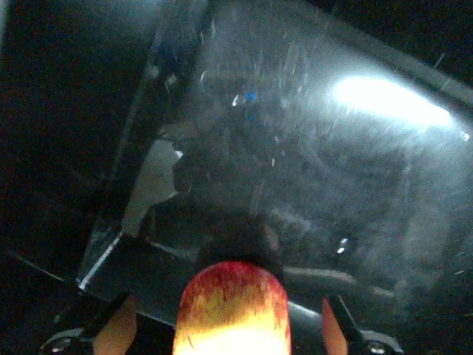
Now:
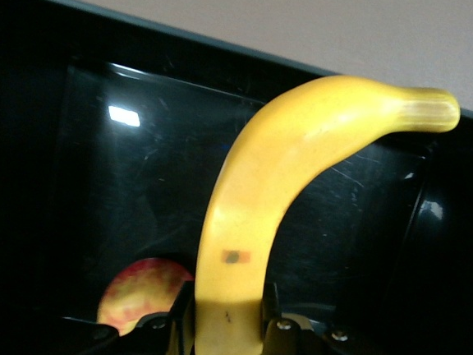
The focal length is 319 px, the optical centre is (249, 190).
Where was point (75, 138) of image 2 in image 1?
[166, 81]
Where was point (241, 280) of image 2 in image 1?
out of view
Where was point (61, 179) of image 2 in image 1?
[136, 134]
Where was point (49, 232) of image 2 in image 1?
[108, 199]
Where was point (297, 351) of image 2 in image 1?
on the gripper
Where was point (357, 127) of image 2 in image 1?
out of view
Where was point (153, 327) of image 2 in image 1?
on the gripper
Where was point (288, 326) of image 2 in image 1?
on the gripper
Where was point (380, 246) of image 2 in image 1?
out of view
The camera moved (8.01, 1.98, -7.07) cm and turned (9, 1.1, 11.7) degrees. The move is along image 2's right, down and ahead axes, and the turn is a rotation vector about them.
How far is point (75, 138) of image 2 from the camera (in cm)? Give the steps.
Match in image 1: (166, 81)
Lens distortion: small
Corrected for the turn = (166, 81) rotated by (-9, -1.1, -11.7) degrees = (148, 153)
Parallax in x = 148 - 75 = 73 px
Pixels from centre = 148 - 249 = -101 px
Depth = (focal length × move right - pixels from centre × move ahead) / parallax = (319 × 8.01 - (-101) × (-7.07)) / 73 = (2555.19 - 714.07) / 73 = 1841.12 / 73 = 25.2 cm
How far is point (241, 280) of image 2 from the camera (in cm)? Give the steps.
Match in image 1: out of view, so can't triangulate
Depth by eye ≈ 13.5 cm
